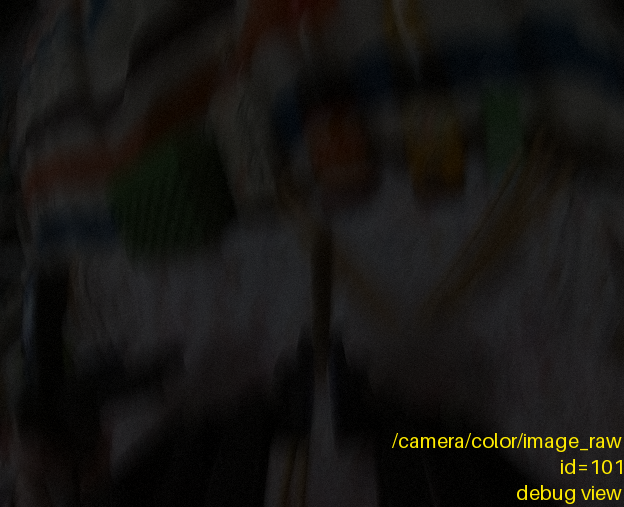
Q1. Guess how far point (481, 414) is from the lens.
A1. ~0.155 metres

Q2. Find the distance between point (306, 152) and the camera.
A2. ~0.292 metres

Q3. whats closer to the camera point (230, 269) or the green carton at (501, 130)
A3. the green carton at (501, 130)

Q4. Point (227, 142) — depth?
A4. ~0.274 metres

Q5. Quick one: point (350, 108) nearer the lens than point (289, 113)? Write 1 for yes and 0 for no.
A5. 1

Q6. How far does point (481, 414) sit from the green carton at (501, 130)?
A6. ~0.259 metres

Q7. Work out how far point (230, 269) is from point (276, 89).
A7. ~0.228 metres

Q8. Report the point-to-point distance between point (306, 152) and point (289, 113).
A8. ~0.052 metres

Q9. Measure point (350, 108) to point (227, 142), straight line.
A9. ~0.144 metres

